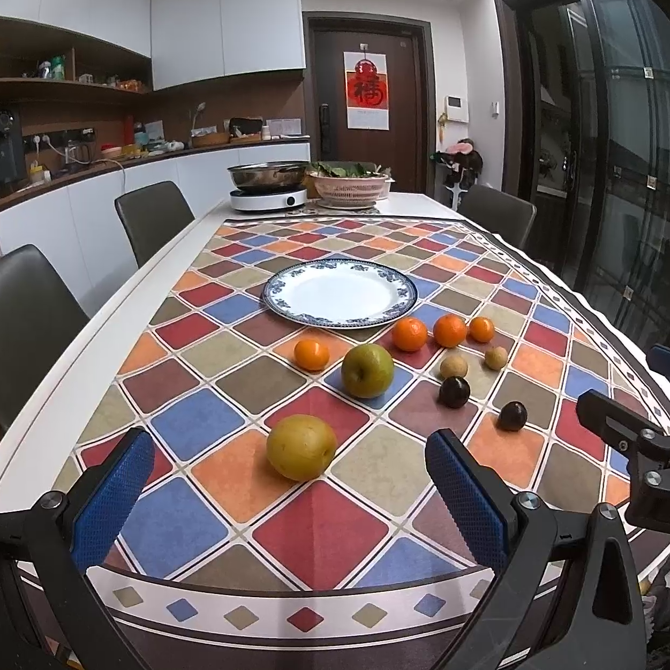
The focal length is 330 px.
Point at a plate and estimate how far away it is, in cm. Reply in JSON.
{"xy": [330, 294], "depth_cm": 46.6}
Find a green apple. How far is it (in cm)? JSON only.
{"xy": [369, 366], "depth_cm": 27.1}
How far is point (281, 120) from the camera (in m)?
1.944
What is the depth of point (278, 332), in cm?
39.6
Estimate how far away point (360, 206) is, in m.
0.930
